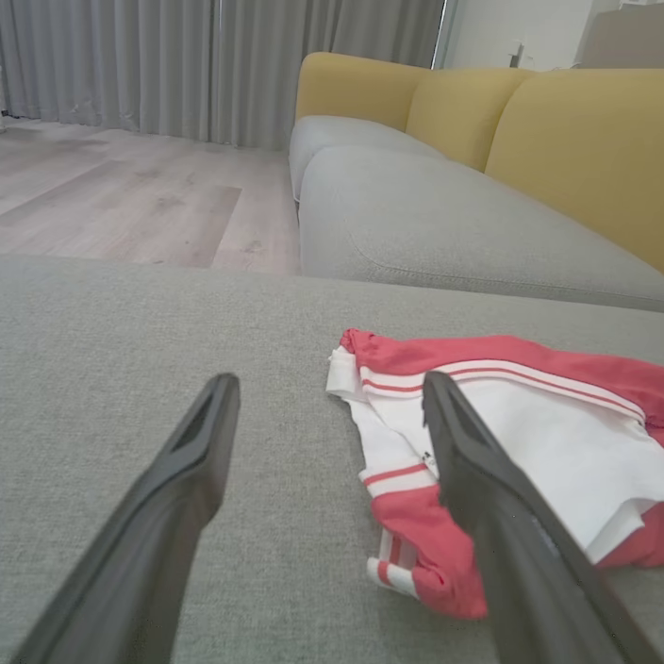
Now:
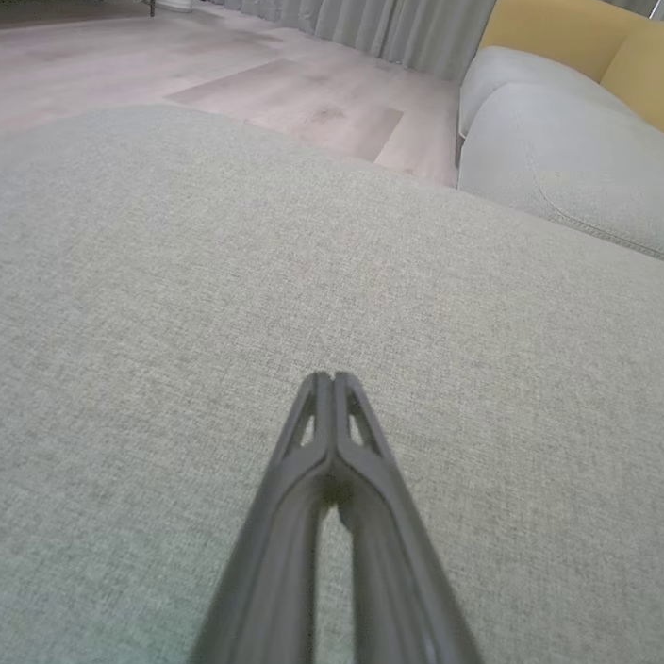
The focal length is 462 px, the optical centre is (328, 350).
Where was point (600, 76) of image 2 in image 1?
[403, 125]
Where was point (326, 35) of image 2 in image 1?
[152, 129]
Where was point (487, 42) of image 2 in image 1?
[300, 113]
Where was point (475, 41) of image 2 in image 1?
[292, 111]
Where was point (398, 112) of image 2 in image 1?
[236, 189]
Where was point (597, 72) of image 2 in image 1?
[400, 122]
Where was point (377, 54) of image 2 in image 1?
[206, 138]
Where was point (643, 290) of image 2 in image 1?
[434, 336]
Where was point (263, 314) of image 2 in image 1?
[20, 499]
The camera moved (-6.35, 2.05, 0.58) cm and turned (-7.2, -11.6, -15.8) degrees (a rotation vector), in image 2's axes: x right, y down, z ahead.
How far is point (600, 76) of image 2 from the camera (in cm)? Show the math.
Match in image 1: (403, 125)
Lens distortion: too large to triangulate
Depth ≈ 219.3 cm
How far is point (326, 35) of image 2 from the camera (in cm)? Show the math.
Match in image 1: (152, 129)
Lens distortion: too large to triangulate
Depth ≈ 316.6 cm
